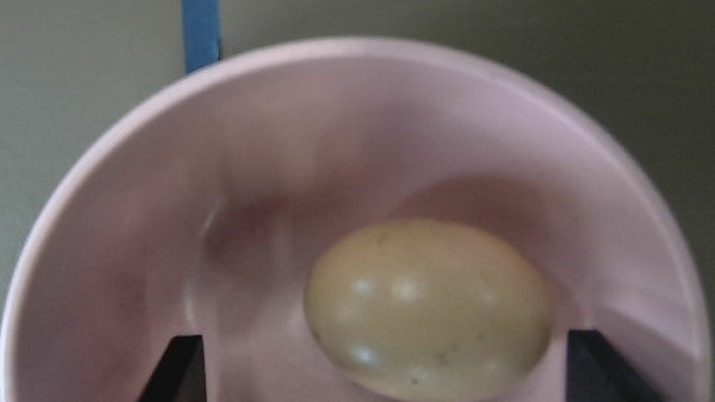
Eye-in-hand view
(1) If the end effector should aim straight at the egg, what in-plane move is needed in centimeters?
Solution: You point straight at the egg after moving 0.9 centimeters right and 2.1 centimeters up.
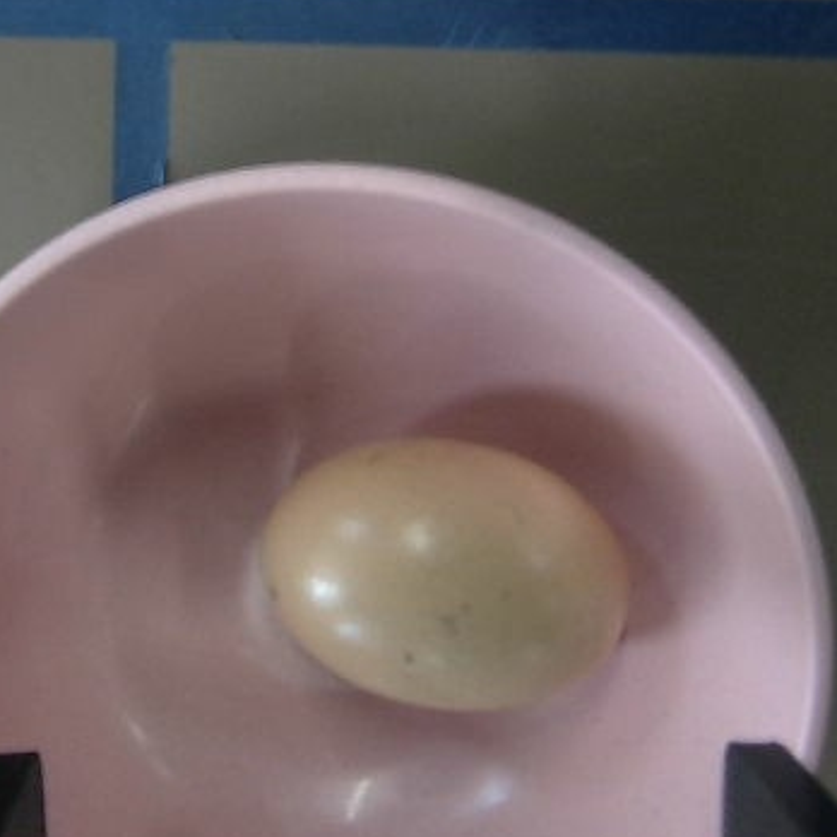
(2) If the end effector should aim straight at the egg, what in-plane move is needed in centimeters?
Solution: You point straight at the egg after moving 1.0 centimeters right and 2.7 centimeters up.
